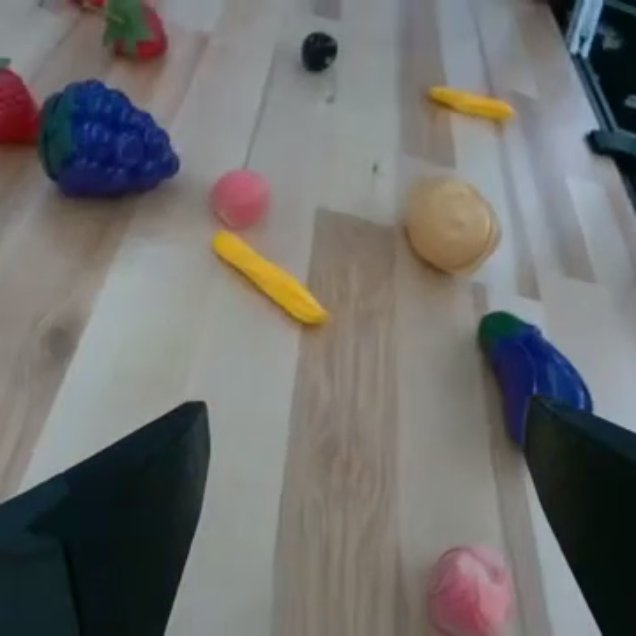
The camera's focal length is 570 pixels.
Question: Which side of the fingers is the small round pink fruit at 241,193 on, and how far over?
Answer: 4.5 cm left

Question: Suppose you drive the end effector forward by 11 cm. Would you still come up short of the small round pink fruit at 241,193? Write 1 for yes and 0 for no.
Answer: 1

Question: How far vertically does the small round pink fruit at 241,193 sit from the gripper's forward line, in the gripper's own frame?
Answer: 2.0 cm up

